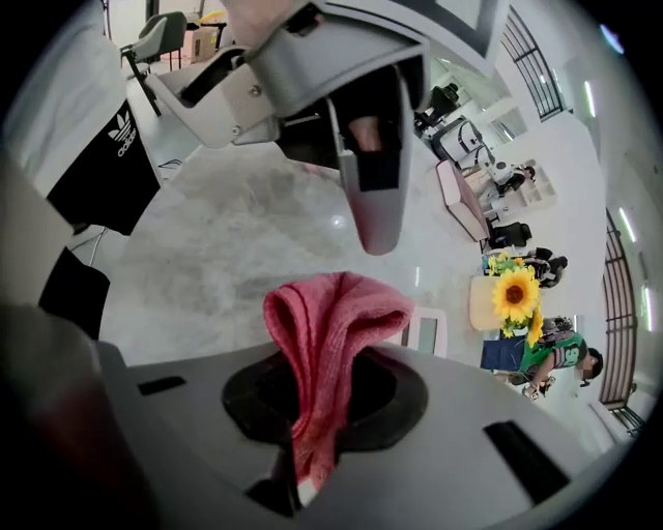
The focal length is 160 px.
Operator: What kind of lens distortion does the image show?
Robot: Wide fisheye distortion with dark corners.
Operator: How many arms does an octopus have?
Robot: An octopus has eight arms.
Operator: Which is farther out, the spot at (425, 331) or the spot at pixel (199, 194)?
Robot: The spot at (425, 331).
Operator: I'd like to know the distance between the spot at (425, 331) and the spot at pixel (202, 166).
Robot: 268 mm.
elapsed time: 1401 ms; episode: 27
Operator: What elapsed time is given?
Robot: The elapsed time given is 1401 ms.
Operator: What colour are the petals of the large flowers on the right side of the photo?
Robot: The petals are yellow.
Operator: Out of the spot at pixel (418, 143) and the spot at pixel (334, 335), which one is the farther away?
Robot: The spot at pixel (418, 143).
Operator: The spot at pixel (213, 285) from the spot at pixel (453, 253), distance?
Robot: 387 mm.
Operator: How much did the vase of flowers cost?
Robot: I can't tell from the photo what the vase of flowers cost.
